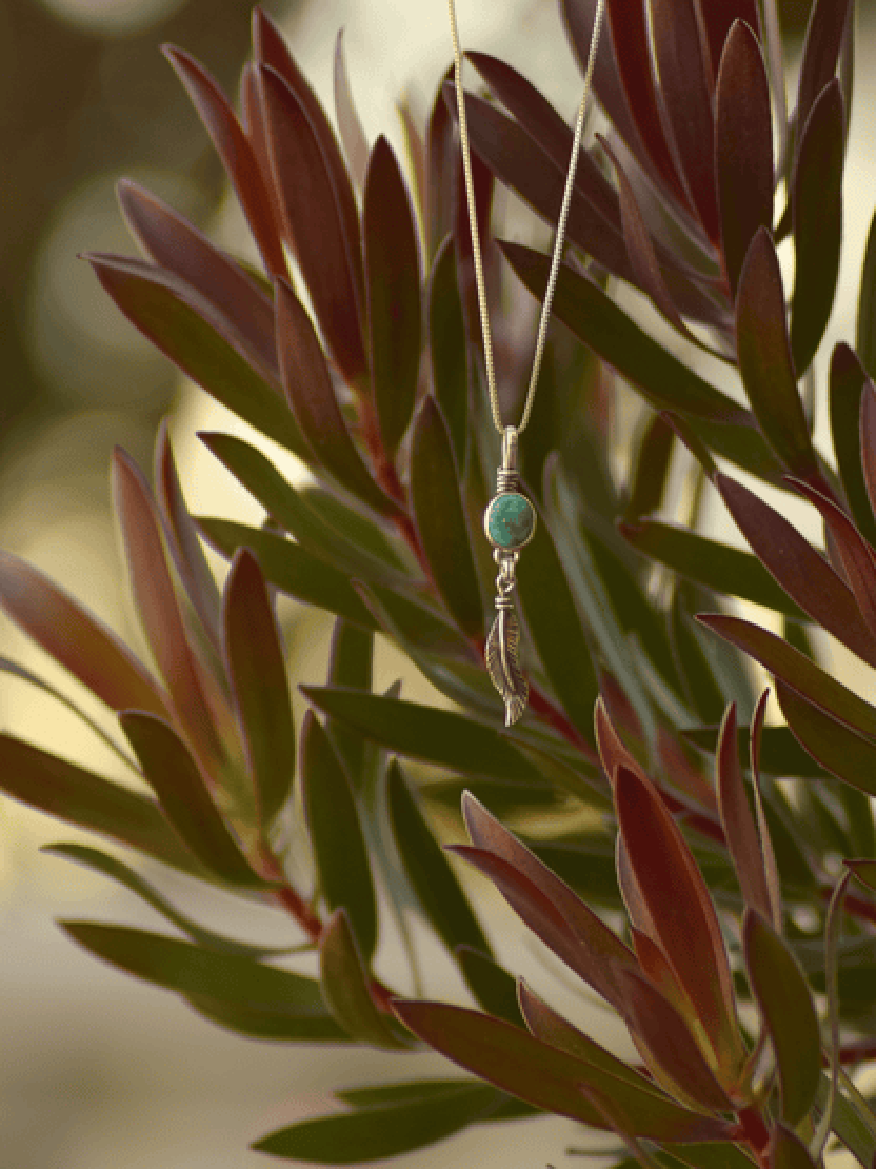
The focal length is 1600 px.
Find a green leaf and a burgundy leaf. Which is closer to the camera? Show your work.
Green leaf: at (548, 1075), depth: about 23.7 cm
Burgundy leaf: at (163, 609), depth: about 30.7 cm
Comparison: 23.7 < 30.7
Answer: green leaf
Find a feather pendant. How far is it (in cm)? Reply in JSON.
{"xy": [506, 662], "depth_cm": 28.5}
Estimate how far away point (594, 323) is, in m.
0.283
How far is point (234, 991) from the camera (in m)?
0.310
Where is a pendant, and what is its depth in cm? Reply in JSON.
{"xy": [506, 555], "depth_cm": 30.1}
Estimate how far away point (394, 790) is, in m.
0.329
